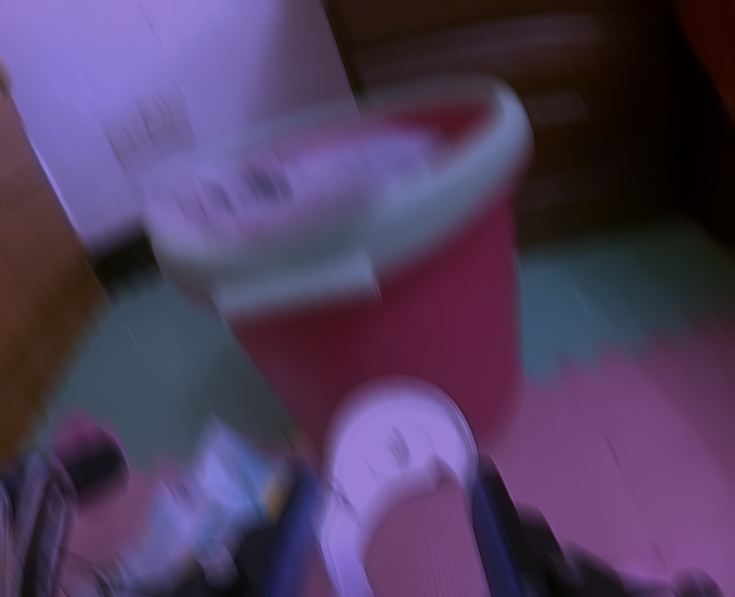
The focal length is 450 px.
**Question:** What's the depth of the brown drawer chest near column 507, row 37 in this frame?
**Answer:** 408 millimetres

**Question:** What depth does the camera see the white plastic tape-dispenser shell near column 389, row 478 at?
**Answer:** 126 millimetres

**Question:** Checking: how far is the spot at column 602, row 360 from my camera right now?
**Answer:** 395 millimetres

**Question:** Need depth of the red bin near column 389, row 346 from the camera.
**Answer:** 243 millimetres

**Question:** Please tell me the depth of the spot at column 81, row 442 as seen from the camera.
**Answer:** 141 millimetres

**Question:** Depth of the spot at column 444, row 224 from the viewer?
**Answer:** 196 millimetres

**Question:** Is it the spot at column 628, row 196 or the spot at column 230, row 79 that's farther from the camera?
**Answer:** the spot at column 230, row 79

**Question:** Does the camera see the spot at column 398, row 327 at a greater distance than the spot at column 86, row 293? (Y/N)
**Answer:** N

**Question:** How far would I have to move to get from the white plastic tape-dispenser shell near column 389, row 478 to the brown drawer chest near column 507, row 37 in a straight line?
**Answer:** 459 millimetres

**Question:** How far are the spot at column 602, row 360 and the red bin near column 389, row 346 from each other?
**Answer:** 266 millimetres

